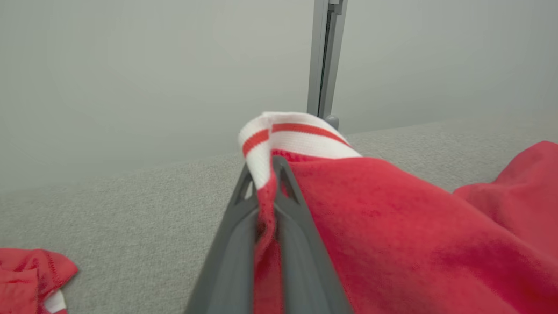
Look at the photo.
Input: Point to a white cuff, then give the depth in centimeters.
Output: (295,133), 10 cm
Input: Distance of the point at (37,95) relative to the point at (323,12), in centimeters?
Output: 56 cm
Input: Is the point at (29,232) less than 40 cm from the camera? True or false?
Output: true
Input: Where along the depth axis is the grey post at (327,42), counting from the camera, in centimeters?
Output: 55 cm
